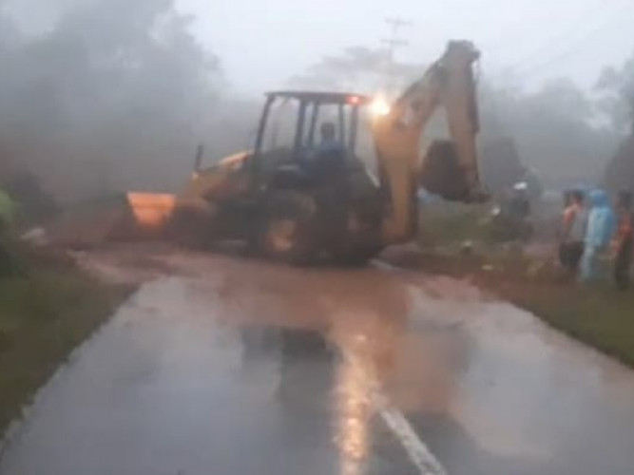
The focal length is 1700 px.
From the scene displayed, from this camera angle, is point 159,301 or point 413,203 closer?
point 159,301

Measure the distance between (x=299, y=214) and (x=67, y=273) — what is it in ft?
21.7

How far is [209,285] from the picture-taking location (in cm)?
2498

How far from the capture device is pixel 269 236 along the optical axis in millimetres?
31844

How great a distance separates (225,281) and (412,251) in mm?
7324

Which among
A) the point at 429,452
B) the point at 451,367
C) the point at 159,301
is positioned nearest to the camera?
the point at 429,452

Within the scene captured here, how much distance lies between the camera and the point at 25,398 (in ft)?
44.9

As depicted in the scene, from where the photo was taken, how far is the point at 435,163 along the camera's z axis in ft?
99.5

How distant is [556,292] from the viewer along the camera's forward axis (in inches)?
966

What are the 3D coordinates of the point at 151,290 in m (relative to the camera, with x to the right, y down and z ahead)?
(-2.32, 0.74, 23.86)

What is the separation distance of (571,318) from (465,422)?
760cm

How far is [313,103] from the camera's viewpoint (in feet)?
103

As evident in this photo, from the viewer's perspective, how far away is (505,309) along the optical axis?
2274cm

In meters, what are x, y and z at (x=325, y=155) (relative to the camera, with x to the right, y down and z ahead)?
(0.15, -1.49, 30.78)

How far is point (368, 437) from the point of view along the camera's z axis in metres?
12.5

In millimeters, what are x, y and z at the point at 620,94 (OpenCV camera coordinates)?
(14130, -6666, 79191)

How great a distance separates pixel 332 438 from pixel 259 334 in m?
6.54

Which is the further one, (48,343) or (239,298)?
(239,298)

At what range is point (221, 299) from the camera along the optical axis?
22.8 m

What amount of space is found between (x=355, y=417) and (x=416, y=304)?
9648mm

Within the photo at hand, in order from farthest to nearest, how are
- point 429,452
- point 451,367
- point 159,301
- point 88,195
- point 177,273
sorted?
point 88,195 > point 177,273 > point 159,301 > point 451,367 > point 429,452

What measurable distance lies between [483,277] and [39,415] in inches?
601

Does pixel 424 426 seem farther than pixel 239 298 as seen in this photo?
No
